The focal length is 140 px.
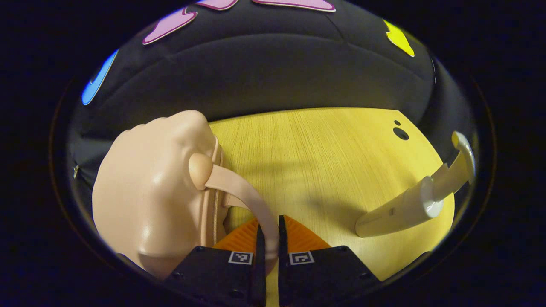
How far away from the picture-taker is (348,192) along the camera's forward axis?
0.666ft

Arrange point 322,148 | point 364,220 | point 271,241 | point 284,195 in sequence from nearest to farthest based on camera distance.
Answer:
point 271,241 < point 364,220 < point 284,195 < point 322,148

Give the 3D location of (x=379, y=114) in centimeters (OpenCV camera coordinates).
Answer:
(33.6, -15.4, 33.7)

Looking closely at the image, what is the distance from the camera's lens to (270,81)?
260 mm

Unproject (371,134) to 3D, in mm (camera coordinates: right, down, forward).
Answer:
(241, -62, 283)

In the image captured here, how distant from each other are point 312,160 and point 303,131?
0.300ft

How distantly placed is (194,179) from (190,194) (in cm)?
1.7

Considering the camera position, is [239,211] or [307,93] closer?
[239,211]

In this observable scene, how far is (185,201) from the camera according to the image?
0.321 ft

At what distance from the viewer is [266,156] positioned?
0.884 ft

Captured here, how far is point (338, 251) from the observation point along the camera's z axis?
6.3 cm

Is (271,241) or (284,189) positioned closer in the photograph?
(271,241)

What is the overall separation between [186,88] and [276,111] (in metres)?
0.252

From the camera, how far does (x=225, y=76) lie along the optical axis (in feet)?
0.748

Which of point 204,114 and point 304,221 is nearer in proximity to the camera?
point 304,221

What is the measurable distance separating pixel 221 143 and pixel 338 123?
0.293 m

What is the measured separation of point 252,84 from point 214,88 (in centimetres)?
8.7

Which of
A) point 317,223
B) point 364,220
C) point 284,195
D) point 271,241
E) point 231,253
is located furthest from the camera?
point 284,195

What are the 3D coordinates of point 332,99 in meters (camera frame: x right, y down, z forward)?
(0.155, -0.179, 0.330)

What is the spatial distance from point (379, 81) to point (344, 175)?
1.061ft

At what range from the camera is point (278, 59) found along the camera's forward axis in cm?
20.5

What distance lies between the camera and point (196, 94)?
0.256 metres

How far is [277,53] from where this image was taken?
0.624ft
